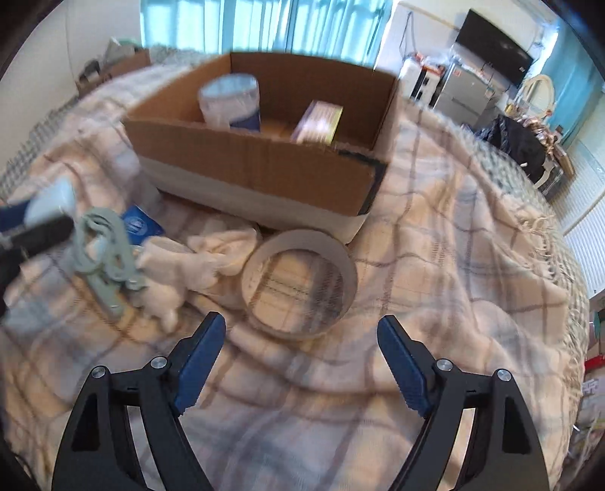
Q1. Locate the white plush toy with one point.
A1. (166, 298)

Q2. Find a cream cloth. Give the pixel, then the depth in cm.
A2. (216, 257), 15 centimetres

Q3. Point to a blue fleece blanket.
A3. Blue fleece blanket not visible

Q4. Where in the image do you see the blue packet, and how far from the camera (in cm)?
A4. (142, 227), 18 centimetres

Q5. Please give distance of the point at (248, 57) from the point at (340, 343). No need to be exact.
A5. 33 centimetres

Q6. Measure the straight-line distance from the point at (160, 354) to the point at (344, 398). No need to be exact.
A6. 14 centimetres

